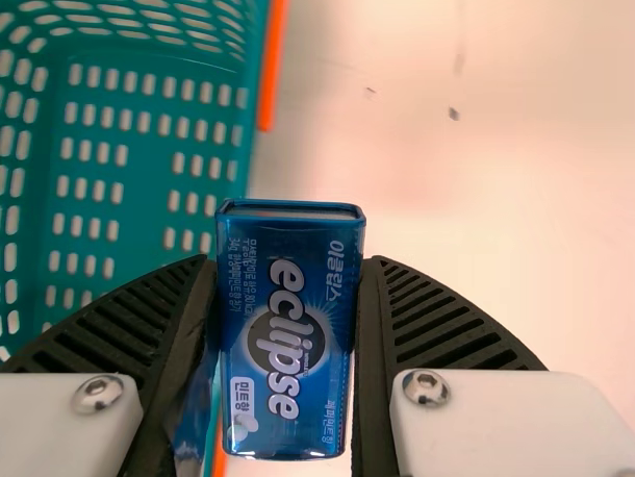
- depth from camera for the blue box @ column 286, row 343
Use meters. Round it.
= 0.11
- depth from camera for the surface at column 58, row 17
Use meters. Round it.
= 0.34
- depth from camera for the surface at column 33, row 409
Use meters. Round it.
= 0.06
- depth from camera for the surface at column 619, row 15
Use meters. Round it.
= 0.27
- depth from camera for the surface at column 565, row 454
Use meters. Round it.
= 0.06
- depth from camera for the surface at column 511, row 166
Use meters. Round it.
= 0.27
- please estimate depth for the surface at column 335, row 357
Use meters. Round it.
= 0.11
